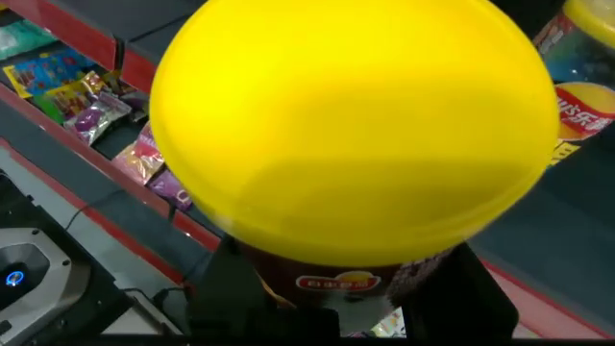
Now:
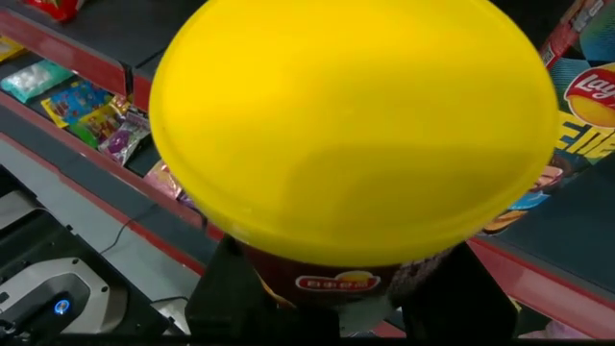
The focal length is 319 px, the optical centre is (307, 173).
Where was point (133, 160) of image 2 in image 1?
[101, 141]
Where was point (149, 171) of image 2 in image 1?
[118, 154]
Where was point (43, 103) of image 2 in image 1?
[6, 70]
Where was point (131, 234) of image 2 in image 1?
[85, 221]
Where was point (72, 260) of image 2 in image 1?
[32, 231]
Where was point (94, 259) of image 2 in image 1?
[57, 232]
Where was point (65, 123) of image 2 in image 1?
[29, 94]
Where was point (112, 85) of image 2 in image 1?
[100, 56]
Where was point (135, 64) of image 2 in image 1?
[128, 38]
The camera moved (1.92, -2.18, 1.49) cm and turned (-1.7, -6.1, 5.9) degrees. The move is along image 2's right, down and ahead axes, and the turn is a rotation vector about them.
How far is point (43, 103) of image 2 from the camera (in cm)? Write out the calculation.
Match in image 1: (6, 70)
Lens distortion: small
Without the rotation = (6, 70) rotated by (1.7, 6.1, -5.9) degrees = (54, 97)
Disparity in x = 54 - 43 = 11 px
Pixels from centre = 54 - 307 = -253 px
Depth = (focal length * move right - pixels from centre * move ahead) / disparity = (319 * 1.92 - (-253) * 1.49) / 11 = (612.48 - (-376.97)) / 11 = 989.45 / 11 = 90.0 cm
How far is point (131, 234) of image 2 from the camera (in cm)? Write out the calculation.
Match in image 1: (85, 221)
Lens distortion: small
Without the rotation = (85, 221) rotated by (1.7, 6.1, -5.9) degrees = (138, 228)
Disparity in x = 138 - 131 = 7 px, too small to triangulate
Estimated depth: about 122.6 cm
